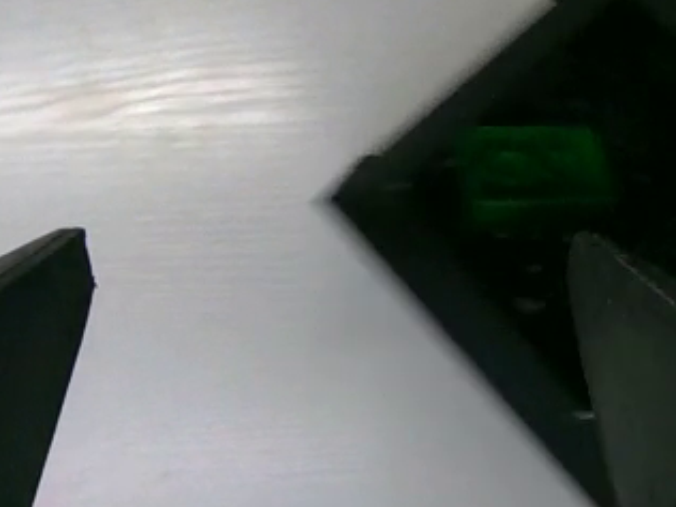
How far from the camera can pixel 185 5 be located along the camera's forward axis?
328 millimetres

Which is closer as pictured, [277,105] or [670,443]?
[670,443]

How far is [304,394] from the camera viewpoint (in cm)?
35.3

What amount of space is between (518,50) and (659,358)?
109mm

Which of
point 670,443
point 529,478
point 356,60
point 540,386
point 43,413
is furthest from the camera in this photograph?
point 529,478

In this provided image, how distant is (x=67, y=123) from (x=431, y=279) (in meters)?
0.198

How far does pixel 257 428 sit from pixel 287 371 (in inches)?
1.09

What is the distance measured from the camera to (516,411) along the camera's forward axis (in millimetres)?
212

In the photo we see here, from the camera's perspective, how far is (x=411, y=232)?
0.677 ft

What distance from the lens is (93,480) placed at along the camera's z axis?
0.368 m

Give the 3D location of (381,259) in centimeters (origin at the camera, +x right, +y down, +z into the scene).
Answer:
(1.1, 0.1, 20.8)

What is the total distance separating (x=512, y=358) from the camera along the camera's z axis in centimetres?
20.9

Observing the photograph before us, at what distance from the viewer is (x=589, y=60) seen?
21.5cm

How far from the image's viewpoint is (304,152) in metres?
0.335

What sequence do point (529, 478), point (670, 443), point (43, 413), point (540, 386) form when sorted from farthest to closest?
point (529, 478) > point (540, 386) > point (43, 413) > point (670, 443)

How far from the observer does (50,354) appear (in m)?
0.136

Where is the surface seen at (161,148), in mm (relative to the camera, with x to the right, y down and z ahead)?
(-71, -43, 340)

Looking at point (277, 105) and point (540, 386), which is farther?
point (277, 105)

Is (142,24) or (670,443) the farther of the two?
(142,24)

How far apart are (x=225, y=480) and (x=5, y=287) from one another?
0.851 feet

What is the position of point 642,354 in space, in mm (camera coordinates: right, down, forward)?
(41, 13, 113)

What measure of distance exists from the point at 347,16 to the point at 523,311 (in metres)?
0.160

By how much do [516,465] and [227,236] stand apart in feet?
0.490
